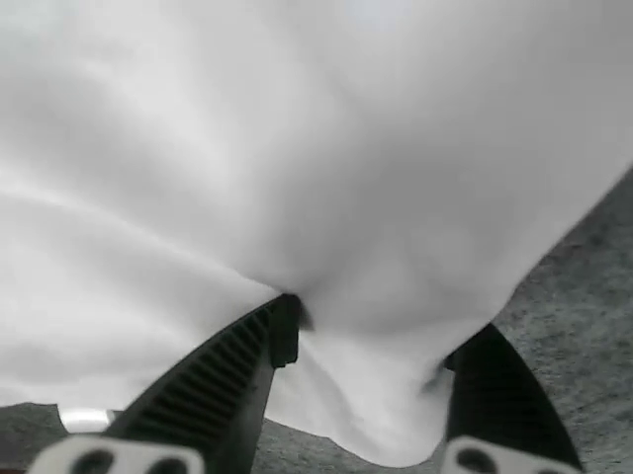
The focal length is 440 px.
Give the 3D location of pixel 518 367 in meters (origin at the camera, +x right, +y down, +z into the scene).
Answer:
(0.042, 0.028, 0.097)

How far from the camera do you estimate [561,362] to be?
5.62 inches

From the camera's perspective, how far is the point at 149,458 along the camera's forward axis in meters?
0.072

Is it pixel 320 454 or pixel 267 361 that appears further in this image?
pixel 320 454

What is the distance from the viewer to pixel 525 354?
5.50 inches

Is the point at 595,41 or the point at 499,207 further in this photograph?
the point at 499,207

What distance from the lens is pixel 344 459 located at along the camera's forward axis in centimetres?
20.4

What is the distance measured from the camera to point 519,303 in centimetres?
12.2

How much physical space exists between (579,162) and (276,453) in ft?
0.584

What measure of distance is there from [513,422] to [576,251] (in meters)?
0.045

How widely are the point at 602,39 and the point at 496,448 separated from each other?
70 millimetres

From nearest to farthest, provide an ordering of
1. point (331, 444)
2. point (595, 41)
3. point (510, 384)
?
point (595, 41) < point (510, 384) < point (331, 444)

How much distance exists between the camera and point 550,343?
13.5cm

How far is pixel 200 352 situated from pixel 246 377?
1.3 centimetres

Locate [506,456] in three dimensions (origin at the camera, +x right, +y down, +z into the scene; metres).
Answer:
(0.031, 0.038, 0.077)

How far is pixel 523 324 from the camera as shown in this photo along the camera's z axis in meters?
0.129

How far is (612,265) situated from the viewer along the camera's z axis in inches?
4.29
